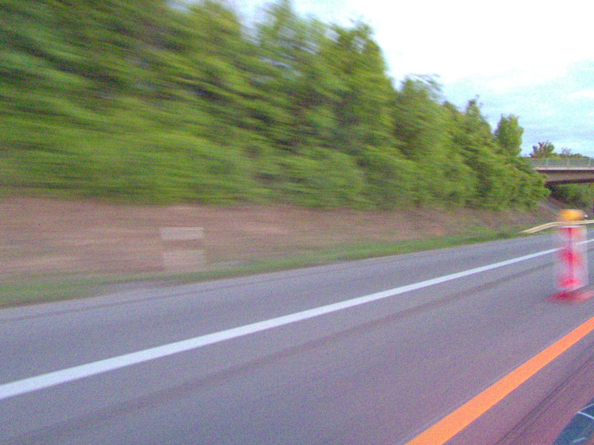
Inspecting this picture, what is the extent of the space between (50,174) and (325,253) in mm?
8721

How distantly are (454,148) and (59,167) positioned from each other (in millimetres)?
31191

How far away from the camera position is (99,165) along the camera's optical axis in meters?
11.4

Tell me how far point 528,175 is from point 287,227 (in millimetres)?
37212

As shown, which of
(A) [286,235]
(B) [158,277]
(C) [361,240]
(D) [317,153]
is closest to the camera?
(B) [158,277]

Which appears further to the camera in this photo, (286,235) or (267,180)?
(267,180)

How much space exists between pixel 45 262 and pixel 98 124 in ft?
21.1

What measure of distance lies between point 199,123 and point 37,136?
6.13 meters

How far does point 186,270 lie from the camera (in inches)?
413

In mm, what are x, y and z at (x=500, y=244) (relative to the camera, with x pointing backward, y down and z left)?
(-18955, 928, -8857)

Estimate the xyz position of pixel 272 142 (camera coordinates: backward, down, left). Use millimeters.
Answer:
(-20091, -3779, 1248)

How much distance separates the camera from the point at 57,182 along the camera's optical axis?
1158 centimetres

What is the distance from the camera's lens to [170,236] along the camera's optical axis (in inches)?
495

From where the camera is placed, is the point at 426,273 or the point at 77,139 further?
the point at 77,139

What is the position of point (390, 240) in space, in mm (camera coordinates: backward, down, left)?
(-19711, 782, -4332)

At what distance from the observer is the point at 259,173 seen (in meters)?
18.2

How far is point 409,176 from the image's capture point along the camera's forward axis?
82.3ft

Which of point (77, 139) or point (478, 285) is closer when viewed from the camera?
point (478, 285)

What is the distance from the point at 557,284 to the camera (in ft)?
29.3

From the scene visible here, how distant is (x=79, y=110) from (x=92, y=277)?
6.28 metres

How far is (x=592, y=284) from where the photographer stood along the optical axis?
29.7 feet

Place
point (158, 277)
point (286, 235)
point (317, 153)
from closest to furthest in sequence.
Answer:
1. point (158, 277)
2. point (286, 235)
3. point (317, 153)

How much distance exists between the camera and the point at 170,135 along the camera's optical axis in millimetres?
13969
